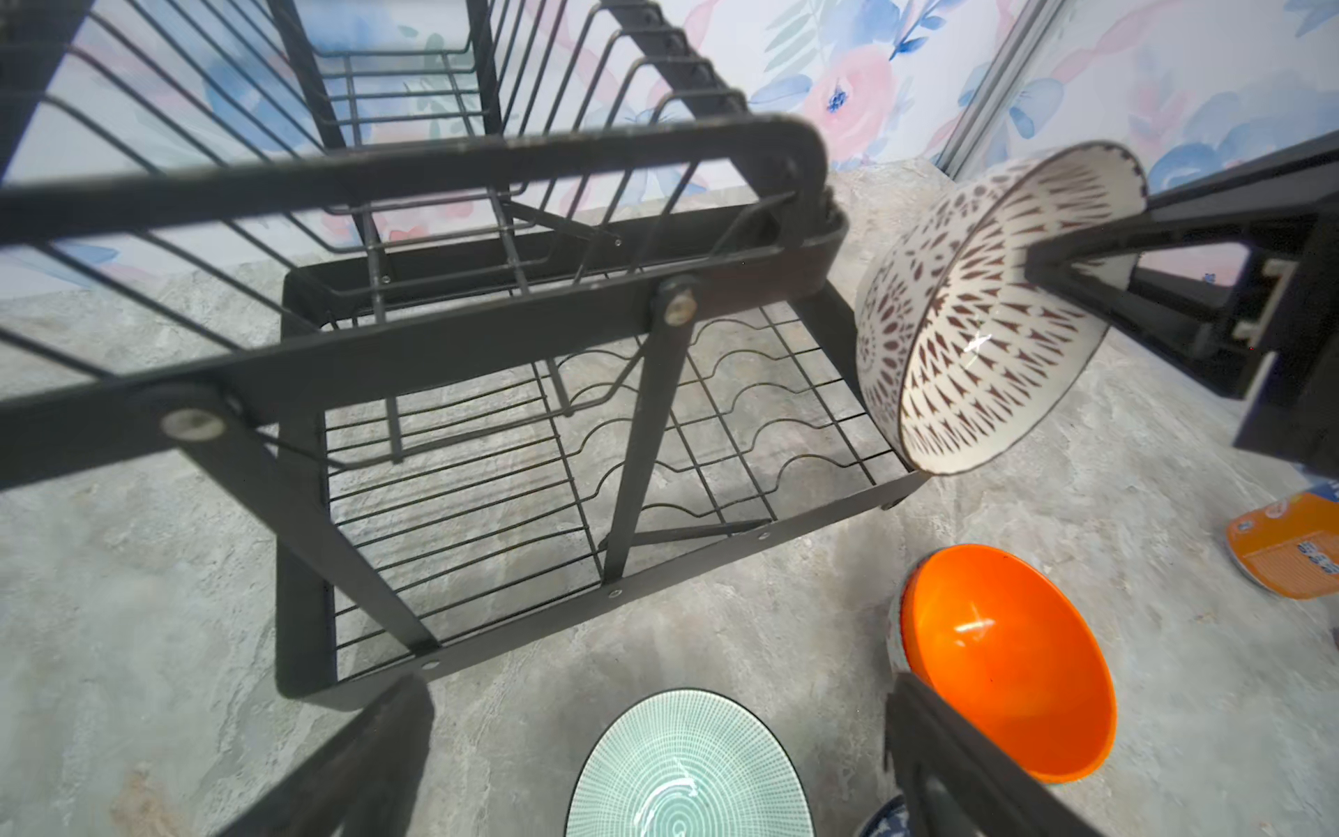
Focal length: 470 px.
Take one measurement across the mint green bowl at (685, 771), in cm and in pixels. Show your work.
Real size ≈ 9.8 cm
Edge pixels: (586, 763), (790, 763)
Apparent size = 790 − 586 = 204 px
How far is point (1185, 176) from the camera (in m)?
0.512
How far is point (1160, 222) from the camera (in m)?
0.157
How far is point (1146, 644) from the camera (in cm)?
34.3
